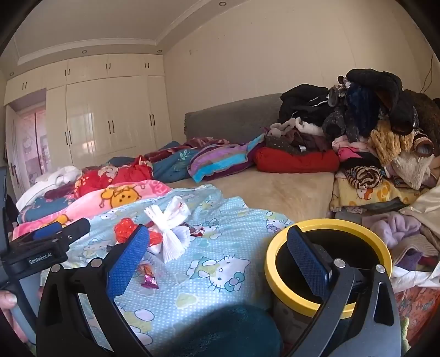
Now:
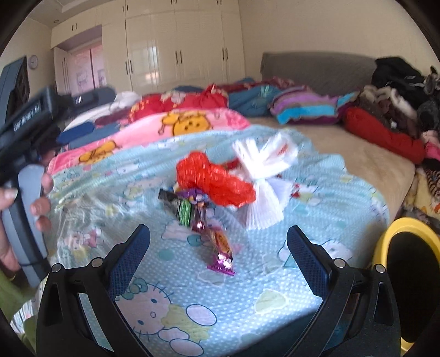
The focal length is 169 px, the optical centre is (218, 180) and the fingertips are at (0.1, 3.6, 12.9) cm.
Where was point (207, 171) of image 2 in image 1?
[132, 229]
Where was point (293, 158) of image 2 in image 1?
[186, 211]
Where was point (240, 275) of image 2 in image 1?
[163, 287]
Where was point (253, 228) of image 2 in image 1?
[168, 260]
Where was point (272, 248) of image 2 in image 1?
[182, 270]
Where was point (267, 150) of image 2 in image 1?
[169, 210]
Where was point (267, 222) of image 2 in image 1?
[174, 255]
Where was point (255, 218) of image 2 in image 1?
[167, 254]
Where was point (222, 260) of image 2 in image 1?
[148, 279]
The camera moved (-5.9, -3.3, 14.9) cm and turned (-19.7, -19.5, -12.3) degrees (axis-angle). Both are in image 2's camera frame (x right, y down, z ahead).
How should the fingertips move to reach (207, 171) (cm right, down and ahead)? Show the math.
Match in image 1: (132, 229)
Lens distortion: too large to triangulate
Depth by eye ≈ 24.4 cm
Right of the camera = (x - centre x) * depth / focal length = (207 - 218) * 24.4 / 169 = -1.6 cm
Down from the camera = (y - centre y) * depth / focal length = (171 - 180) * 24.4 / 169 = -1.3 cm
From the fingertips = (right, down, depth) - fingertips = (-1.6, -1.3, 24.4) - (0.1, 3.6, 12.9) = (-1.7, -4.9, 11.5) cm
Between the fingers? no
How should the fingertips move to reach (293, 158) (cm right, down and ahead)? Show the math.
Match in image 1: (186, 211)
Lens distortion: too large to triangulate
Depth by eye ≈ 25.2 cm
Right of the camera ≈ 12.1 cm
Down from the camera ≈ -3.6 cm
From the fingertips = (right, down, depth) - fingertips = (12.1, -3.6, 25.2) - (0.1, 3.6, 12.9) = (12.0, -7.2, 12.3) cm
Between the fingers? no
